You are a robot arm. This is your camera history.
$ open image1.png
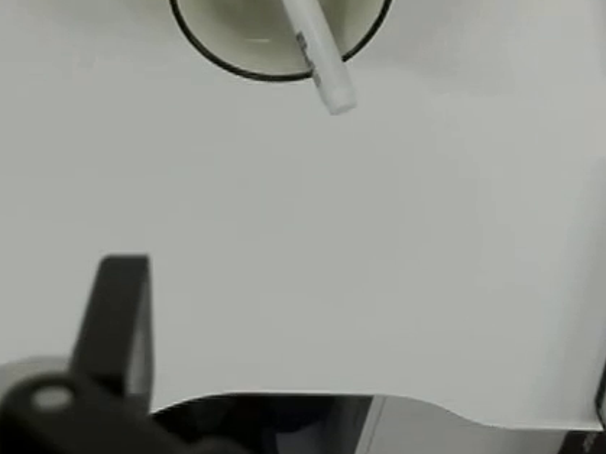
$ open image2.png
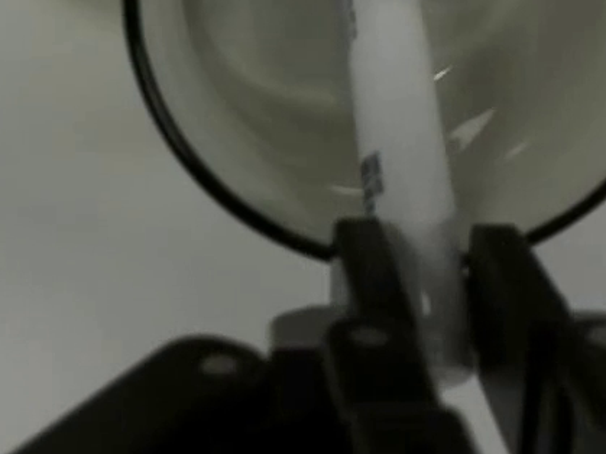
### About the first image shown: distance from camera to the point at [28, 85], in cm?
approx. 54.9 centimetres

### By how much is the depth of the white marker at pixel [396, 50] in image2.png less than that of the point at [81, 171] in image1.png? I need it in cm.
39.4 centimetres

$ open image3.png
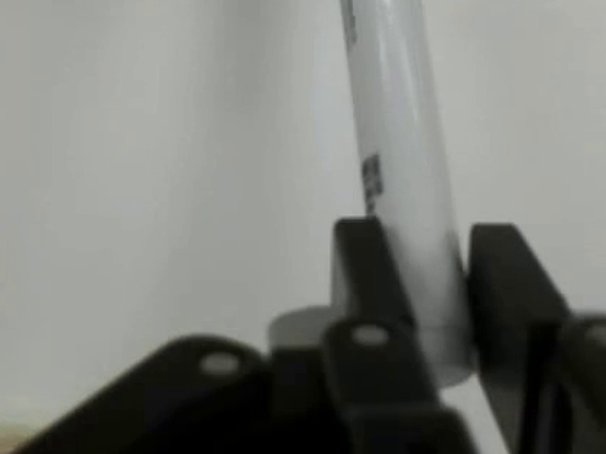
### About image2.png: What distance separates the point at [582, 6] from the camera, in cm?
approx. 21.1 centimetres

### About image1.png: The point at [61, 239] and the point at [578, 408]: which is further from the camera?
the point at [578, 408]

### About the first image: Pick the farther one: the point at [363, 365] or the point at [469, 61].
the point at [363, 365]

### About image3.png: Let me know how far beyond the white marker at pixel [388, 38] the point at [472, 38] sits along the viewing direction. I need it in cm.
approx. 12.1 centimetres

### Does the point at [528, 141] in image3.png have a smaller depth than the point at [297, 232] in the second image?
nope

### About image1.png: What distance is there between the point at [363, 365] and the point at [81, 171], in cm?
approx. 23.0 centimetres

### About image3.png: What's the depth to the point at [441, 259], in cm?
approx. 16.7 centimetres

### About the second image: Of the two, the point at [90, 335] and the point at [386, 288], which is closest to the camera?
the point at [386, 288]

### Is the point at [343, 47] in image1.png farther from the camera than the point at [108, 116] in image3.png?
yep

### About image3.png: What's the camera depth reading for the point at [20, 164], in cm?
approx. 28.5 centimetres

